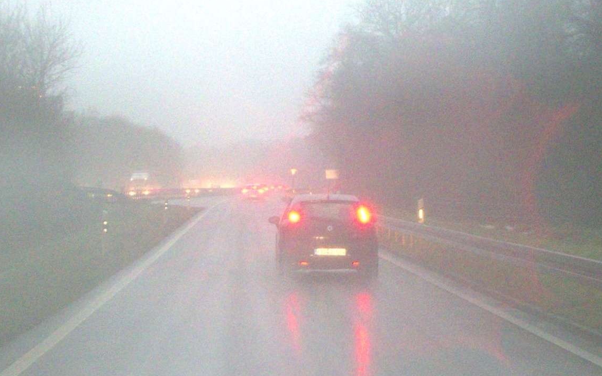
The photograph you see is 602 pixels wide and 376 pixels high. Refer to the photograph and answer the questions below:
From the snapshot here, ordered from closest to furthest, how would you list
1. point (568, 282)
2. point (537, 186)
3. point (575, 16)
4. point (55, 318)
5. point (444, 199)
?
point (55, 318)
point (568, 282)
point (444, 199)
point (575, 16)
point (537, 186)

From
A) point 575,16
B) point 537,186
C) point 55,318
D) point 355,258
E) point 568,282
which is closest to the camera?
point 55,318

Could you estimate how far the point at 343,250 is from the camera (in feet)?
95.7

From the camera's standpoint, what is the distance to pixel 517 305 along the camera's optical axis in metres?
24.1

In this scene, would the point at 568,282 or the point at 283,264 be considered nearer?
the point at 568,282

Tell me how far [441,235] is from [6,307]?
19344 millimetres

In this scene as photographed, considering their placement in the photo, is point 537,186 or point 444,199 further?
point 537,186

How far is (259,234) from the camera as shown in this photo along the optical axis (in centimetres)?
2921

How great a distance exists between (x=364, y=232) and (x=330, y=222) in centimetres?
57

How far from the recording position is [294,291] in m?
29.1

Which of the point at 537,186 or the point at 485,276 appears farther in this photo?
the point at 537,186

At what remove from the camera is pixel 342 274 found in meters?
29.2

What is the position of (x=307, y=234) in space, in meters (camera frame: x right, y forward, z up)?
(0.10, 29.21, -0.75)

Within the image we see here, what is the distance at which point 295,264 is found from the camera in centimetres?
2915

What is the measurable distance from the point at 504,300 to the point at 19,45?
31.1 m

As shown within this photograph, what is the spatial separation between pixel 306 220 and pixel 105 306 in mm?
6821

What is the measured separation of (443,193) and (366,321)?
463 inches

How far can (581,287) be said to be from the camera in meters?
24.9

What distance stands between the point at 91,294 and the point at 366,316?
5.28m

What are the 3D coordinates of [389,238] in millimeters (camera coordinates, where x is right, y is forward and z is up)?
(1433, 29326, -815)

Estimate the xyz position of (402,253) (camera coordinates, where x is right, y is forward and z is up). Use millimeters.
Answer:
(1632, 29200, -1039)

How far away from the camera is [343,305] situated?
29149 mm

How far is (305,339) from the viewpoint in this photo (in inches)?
1148
